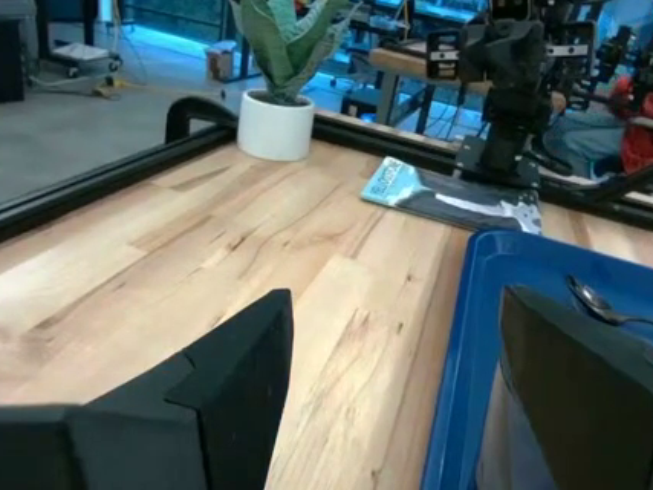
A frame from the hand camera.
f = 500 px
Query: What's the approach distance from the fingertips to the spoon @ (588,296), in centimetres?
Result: 33 cm from the fingertips.
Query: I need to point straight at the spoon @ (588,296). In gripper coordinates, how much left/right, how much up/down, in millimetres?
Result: Move the gripper 217 mm to the right and 174 mm down.
